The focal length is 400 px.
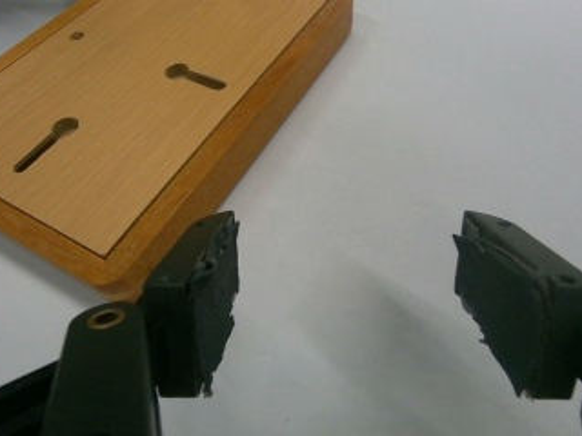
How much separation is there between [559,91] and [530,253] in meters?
0.136

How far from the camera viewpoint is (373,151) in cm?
16.0

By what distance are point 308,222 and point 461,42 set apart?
126 millimetres

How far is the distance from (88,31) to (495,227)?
0.623 ft

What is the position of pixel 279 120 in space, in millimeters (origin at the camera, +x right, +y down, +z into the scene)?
(-5, -41, 166)

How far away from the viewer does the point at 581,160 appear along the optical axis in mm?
149

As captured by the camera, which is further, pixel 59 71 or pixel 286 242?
pixel 59 71

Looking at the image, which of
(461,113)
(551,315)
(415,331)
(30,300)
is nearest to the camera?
(551,315)

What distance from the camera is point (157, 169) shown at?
0.455 ft

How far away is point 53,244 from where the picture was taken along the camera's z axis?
129mm

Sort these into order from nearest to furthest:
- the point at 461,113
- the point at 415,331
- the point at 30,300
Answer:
the point at 415,331 → the point at 30,300 → the point at 461,113

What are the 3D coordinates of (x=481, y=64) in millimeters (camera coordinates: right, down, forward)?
(90, -73, 181)

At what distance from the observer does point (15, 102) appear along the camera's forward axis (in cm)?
16.2

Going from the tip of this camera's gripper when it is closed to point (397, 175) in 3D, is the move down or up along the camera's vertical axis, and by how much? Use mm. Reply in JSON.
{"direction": "up", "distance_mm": 23}

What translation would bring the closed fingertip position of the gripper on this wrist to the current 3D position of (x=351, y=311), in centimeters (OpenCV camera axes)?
(0.4, 2.4, 1.6)

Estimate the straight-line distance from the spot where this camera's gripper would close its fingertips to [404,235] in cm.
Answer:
3.8

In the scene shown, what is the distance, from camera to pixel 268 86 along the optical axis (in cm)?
15.7

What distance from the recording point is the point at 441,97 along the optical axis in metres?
0.172

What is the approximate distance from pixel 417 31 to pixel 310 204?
4.58 inches

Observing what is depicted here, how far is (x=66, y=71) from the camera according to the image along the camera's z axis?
170mm

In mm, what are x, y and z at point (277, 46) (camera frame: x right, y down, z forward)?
(-6, -73, 167)

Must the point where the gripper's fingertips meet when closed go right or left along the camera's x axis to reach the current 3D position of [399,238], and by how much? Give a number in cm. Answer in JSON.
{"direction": "right", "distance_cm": 2.3}

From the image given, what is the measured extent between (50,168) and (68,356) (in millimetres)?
106

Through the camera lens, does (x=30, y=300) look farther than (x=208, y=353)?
Yes

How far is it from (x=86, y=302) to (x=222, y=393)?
0.060m

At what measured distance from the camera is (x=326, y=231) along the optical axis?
0.143m

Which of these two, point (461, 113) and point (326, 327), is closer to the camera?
point (326, 327)
